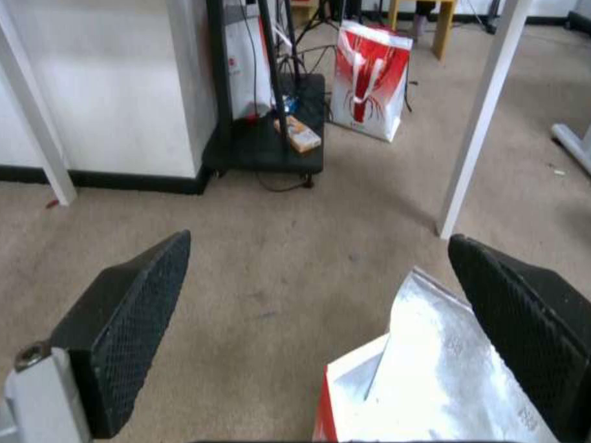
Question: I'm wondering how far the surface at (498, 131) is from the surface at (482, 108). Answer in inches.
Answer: 32.3 inches

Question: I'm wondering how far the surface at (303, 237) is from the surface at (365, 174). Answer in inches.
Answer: 14.5 inches

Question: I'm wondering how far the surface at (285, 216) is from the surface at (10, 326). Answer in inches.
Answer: 29.2 inches

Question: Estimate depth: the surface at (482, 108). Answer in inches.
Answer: 29.9 inches

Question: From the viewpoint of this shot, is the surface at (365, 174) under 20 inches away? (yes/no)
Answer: no

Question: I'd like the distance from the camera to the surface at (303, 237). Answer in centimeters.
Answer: 96.1 centimeters

